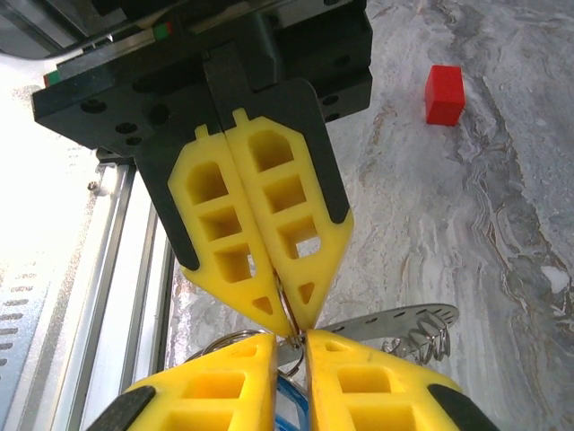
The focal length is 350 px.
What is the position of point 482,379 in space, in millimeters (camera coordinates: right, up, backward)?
(126, -106, -225)

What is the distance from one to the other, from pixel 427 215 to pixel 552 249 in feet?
0.321

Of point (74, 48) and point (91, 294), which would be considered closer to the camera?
point (74, 48)

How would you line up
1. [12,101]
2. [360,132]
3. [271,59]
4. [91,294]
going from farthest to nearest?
[12,101], [360,132], [91,294], [271,59]

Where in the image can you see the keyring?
(405, 319)

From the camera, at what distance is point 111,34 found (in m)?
0.096

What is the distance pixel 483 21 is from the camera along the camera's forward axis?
0.465 metres

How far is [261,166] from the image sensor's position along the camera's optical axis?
0.316 ft

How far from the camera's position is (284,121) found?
9.0cm

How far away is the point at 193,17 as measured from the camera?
3.81 inches

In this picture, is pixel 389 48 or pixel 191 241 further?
pixel 389 48

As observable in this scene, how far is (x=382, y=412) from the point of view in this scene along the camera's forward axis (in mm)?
59

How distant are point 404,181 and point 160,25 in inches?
10.40

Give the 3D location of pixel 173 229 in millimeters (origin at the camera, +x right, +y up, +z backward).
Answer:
(-32, -4, -96)

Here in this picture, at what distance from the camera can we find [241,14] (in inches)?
3.62

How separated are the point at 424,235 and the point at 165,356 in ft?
0.713

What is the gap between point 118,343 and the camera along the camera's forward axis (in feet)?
0.812

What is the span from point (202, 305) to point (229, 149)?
194mm
